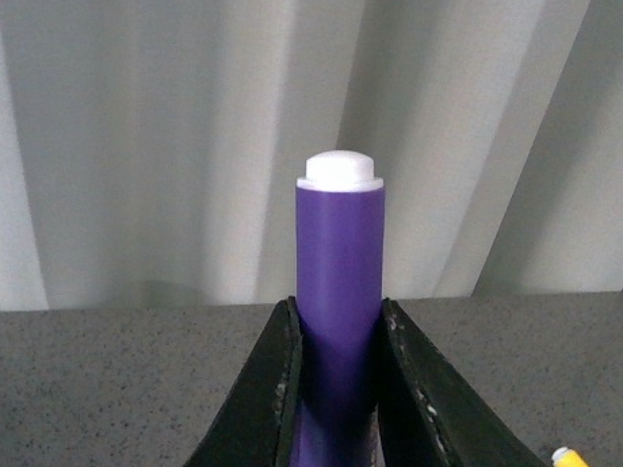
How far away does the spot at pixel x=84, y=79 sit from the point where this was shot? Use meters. Roughly 0.315 meters from the viewpoint.
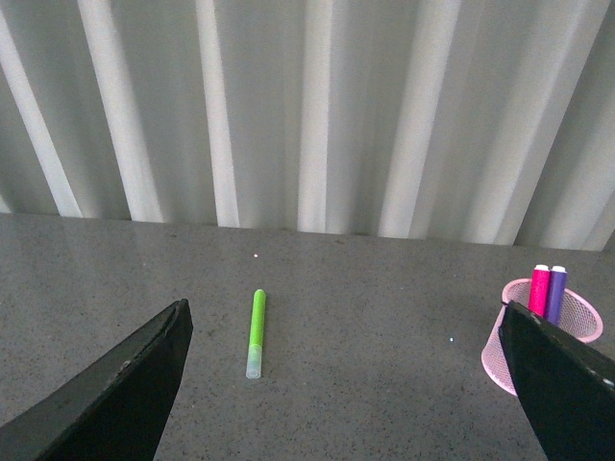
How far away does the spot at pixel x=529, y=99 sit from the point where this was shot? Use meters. Roughly 0.552 meters from the viewpoint.
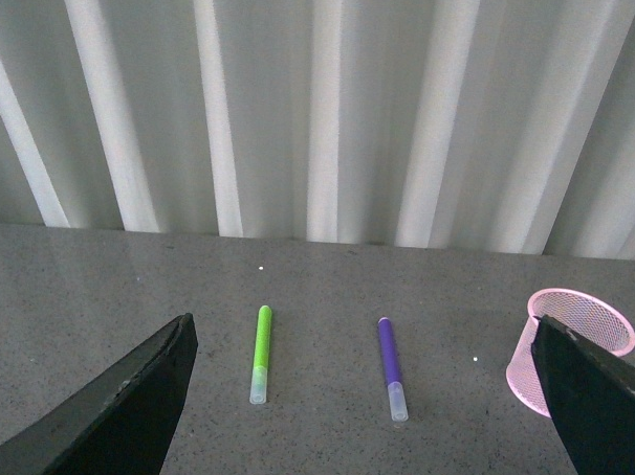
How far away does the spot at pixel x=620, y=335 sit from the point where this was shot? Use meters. Roughly 0.381 meters from the viewpoint.
